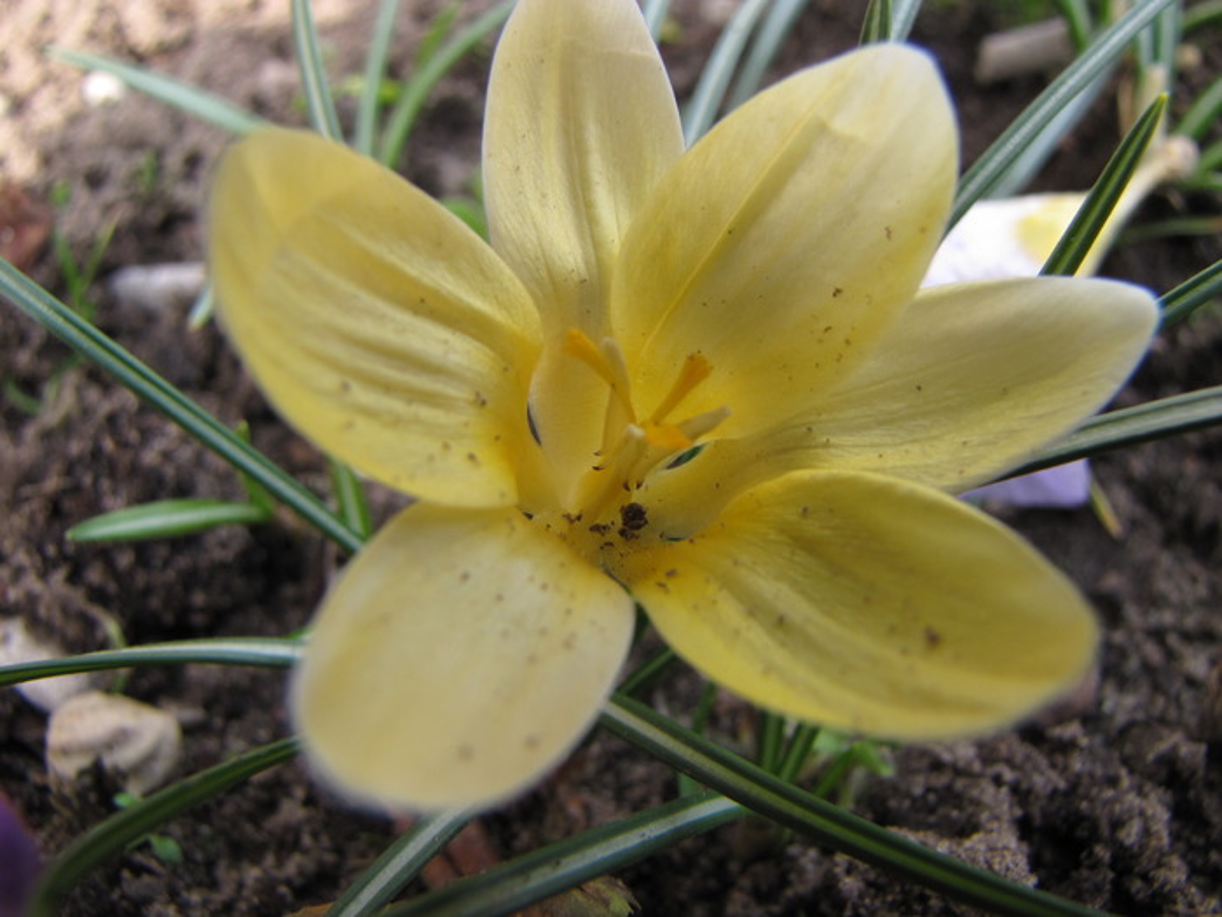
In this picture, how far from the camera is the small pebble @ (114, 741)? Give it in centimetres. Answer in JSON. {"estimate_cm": 11.6}
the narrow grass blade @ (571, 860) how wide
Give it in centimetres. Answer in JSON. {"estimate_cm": 0.3}
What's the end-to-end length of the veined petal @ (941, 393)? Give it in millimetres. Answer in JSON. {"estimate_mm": 35}
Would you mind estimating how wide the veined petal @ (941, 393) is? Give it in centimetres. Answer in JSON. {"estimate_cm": 1.2}
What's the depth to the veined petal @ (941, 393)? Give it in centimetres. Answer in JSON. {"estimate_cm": 9.0}
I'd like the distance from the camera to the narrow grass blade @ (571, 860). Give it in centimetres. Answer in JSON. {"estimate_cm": 8.8}
